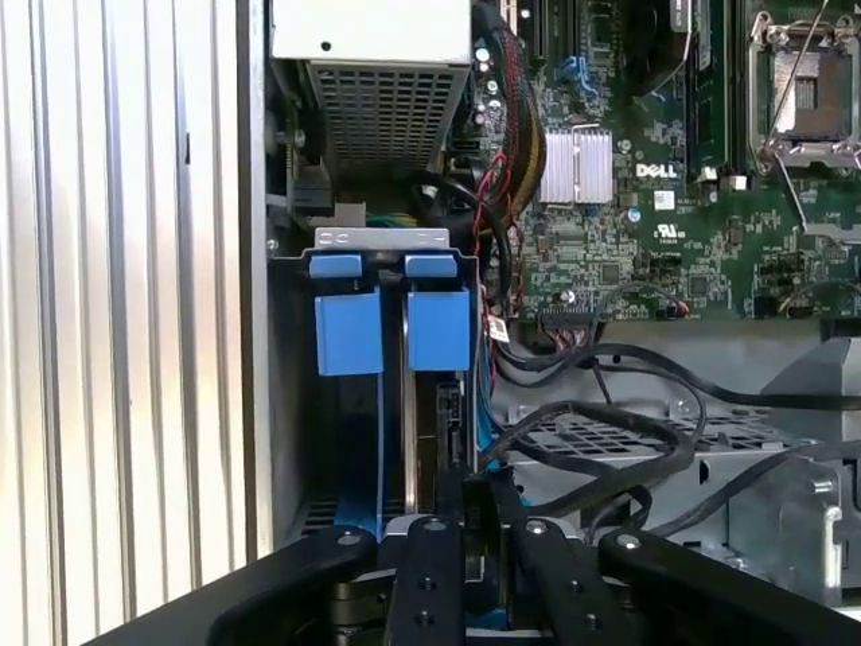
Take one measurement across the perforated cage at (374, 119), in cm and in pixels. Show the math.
Physical size: about 5.0 cm
Edge pixels: (326, 118), (451, 121)
Apparent size = sqrt((451 - 326)^2 + (121 - 118)^2) = 125 px
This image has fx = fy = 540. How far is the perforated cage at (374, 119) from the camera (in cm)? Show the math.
Distance from the camera = focal length * physical size / apparent size = 540 * 5.0 / 125 = 21.6 cm
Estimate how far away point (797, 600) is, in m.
0.080
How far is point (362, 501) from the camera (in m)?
0.250
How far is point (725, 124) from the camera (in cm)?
30.1
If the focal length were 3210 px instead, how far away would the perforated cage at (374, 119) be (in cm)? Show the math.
Distance from the camera = focal length * physical size / apparent size = 3210 * 5.0 / 125 = 128.4 cm
